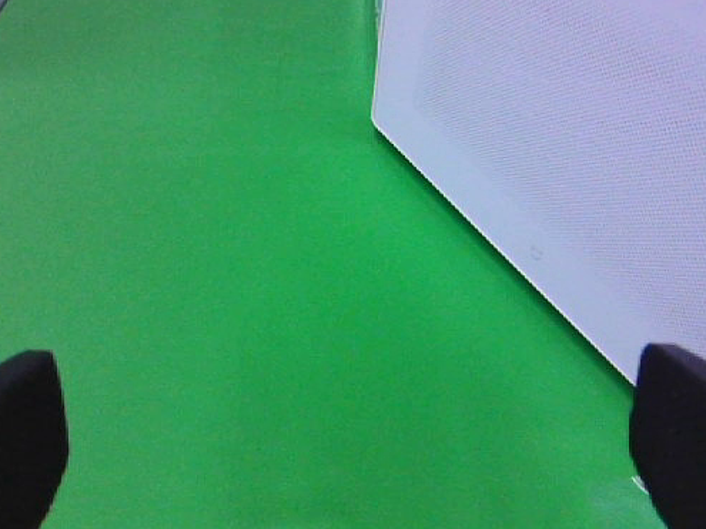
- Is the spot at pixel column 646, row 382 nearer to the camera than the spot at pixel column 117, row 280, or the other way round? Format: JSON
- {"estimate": "spot at pixel column 646, row 382"}
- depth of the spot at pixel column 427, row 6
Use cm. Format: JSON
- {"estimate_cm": 42.5}
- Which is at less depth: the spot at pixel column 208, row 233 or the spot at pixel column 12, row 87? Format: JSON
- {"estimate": "spot at pixel column 208, row 233"}
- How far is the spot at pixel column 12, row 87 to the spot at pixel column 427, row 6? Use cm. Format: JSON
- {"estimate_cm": 34.1}
